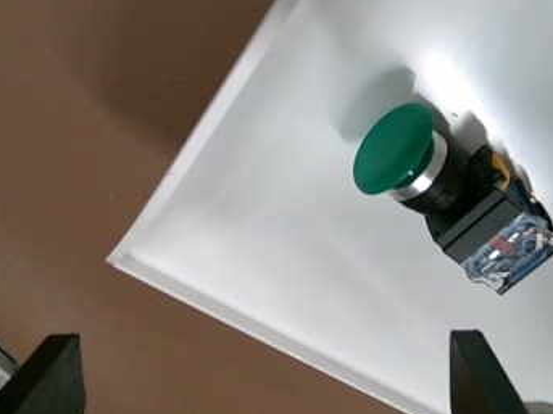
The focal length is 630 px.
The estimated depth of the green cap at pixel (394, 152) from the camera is 22.0cm.
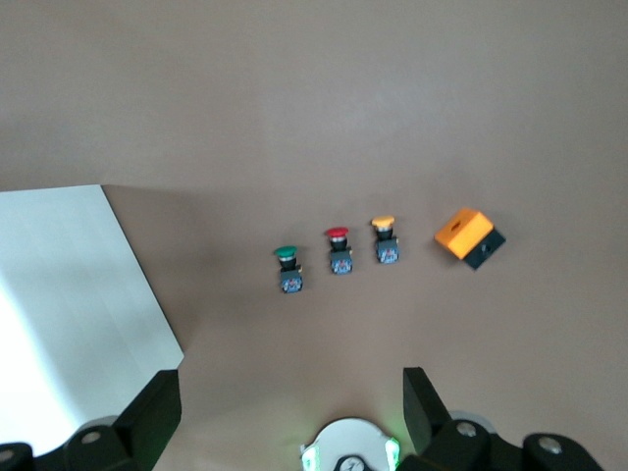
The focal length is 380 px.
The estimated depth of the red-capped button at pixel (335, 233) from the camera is 64.4cm.
